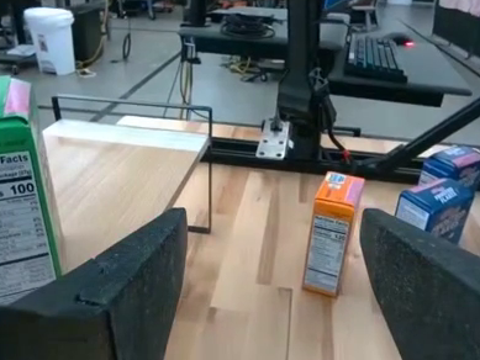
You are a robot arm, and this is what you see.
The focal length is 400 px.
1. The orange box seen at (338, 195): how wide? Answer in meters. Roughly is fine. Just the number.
0.04
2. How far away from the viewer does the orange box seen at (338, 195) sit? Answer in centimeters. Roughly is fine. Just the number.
42
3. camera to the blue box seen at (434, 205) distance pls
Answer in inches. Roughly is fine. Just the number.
16
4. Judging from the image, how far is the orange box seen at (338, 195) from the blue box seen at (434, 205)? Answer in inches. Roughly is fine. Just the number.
4
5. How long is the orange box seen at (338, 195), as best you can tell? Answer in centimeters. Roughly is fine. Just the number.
14
